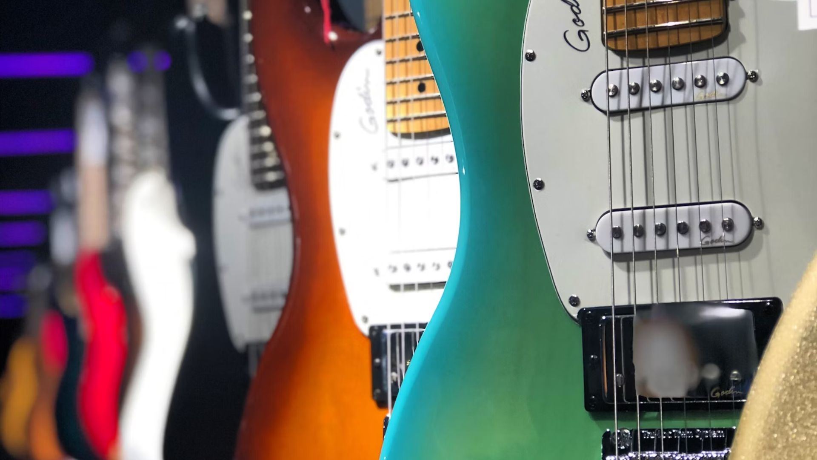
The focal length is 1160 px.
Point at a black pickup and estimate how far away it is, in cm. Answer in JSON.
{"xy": [703, 334], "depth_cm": 50.8}
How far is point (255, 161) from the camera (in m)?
0.815
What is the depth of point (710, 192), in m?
0.532
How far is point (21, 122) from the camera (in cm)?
92.6
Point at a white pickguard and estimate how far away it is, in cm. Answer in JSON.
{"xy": [388, 203], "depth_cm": 70.8}
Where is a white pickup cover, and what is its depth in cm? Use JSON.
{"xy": [671, 224], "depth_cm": 53.3}
